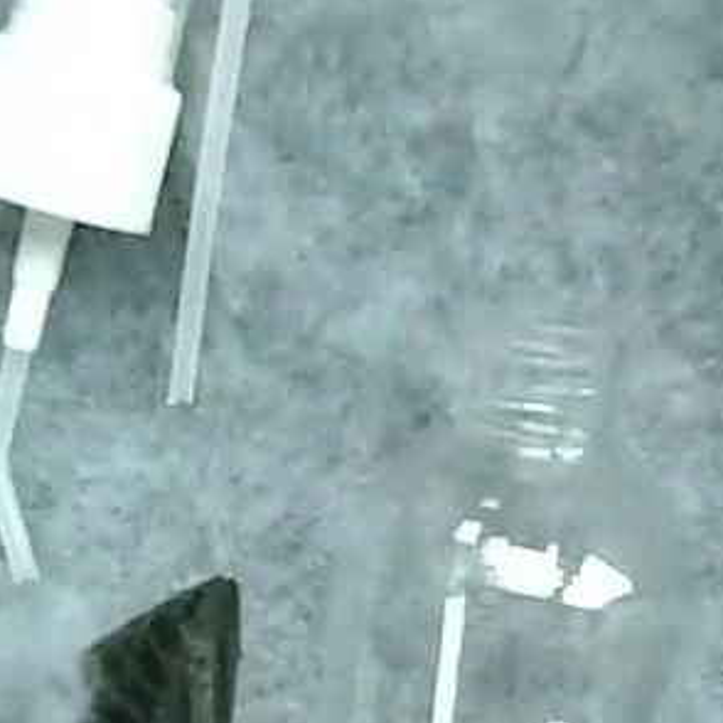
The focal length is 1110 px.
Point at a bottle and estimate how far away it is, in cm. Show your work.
Position in the image: (500, 640)
Opposite edges: (325, 650), (665, 684)
Apparent span = sqrt((665 - 325)^2 + (684 - 650)^2) = 342 px
True span: about 4.7 cm
Depth = focal length * true span / apparent span = 1110 * 4.7 / 342 = 15.3 cm
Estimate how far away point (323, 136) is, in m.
0.136
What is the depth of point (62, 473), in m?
0.145
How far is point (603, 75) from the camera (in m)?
0.136
